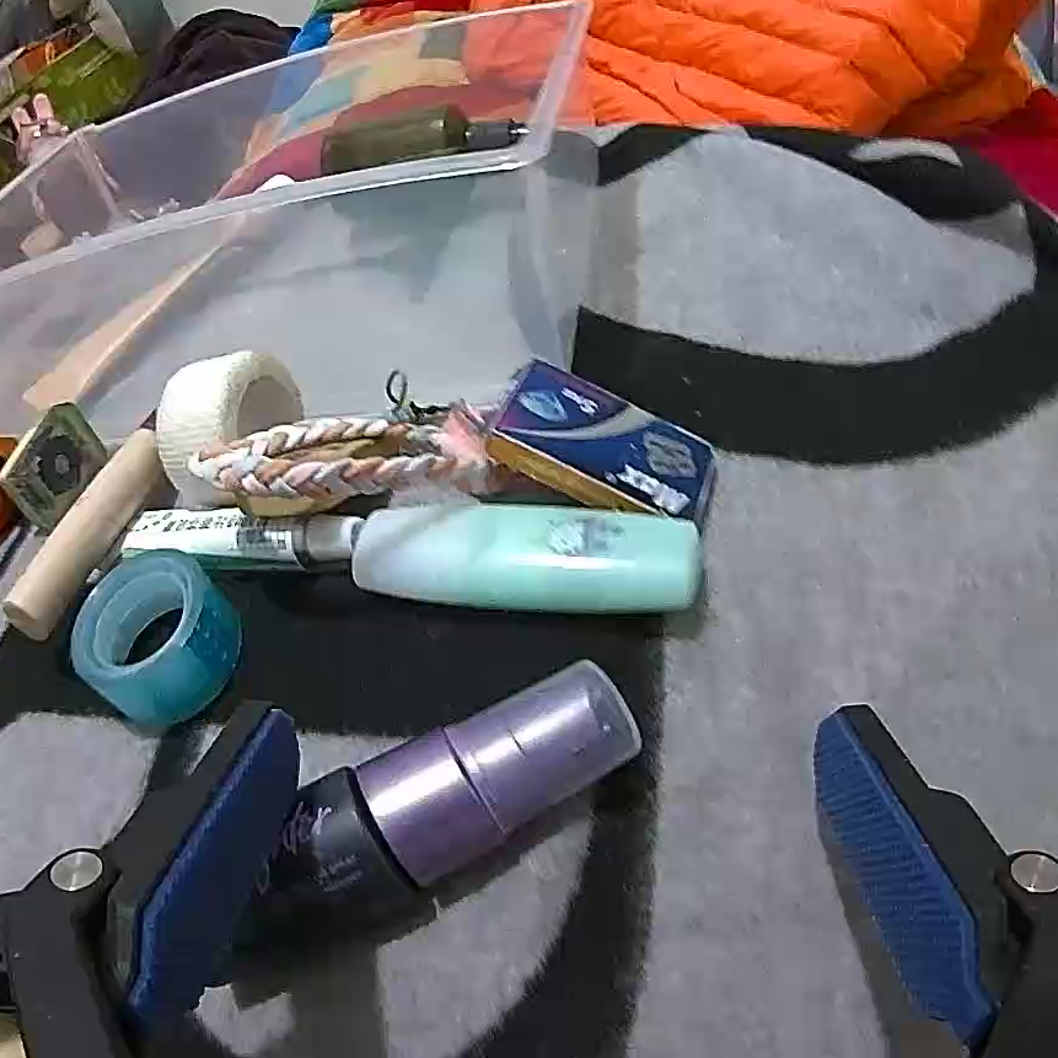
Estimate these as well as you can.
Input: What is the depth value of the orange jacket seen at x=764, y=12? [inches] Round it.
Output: around 16 in
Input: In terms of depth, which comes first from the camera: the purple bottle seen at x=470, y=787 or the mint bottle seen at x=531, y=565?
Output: the purple bottle
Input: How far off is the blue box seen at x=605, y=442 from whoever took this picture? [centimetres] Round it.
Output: around 16 cm
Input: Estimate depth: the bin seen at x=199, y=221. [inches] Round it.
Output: around 6 in
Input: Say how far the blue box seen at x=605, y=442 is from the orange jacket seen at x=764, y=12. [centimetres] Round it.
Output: around 44 cm
